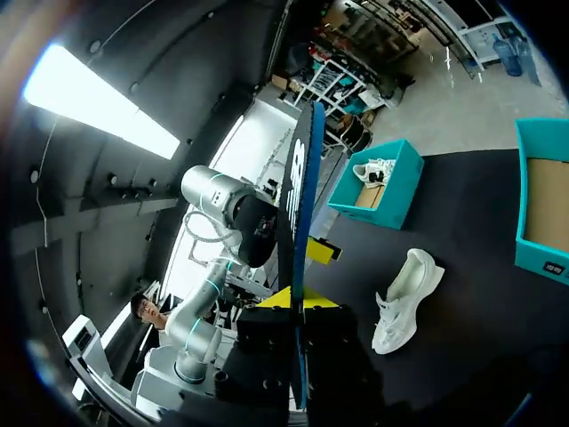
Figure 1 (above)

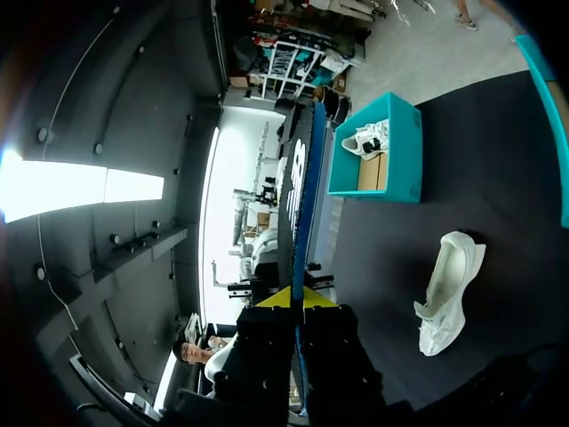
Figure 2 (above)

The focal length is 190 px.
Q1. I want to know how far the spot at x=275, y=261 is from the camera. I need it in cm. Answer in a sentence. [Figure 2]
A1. The camera is 24.3 centimetres from the spot at x=275, y=261.

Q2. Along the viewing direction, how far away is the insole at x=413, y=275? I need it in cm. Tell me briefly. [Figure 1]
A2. Looks like 40.5 centimetres.

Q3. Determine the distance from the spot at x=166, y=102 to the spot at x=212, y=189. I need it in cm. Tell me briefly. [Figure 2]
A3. Roughly 253.9 centimetres in a straight line.

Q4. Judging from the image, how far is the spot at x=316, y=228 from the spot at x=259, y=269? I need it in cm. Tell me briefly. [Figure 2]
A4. Just about 104.8 centimetres.

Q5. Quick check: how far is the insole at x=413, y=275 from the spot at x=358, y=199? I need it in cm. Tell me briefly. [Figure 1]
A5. approx 55.1 centimetres

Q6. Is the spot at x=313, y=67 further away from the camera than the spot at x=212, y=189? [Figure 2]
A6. No.

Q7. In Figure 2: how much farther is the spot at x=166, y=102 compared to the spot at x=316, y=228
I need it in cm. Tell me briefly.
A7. Around 127.0 centimetres deeper.

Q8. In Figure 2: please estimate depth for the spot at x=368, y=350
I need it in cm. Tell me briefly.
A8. 52.2 centimetres or so.

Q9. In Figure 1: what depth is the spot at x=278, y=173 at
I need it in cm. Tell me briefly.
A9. Maybe 425.0 centimetres.

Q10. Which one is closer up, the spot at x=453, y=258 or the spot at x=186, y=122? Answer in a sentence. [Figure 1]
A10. The spot at x=453, y=258 is the nearer one.

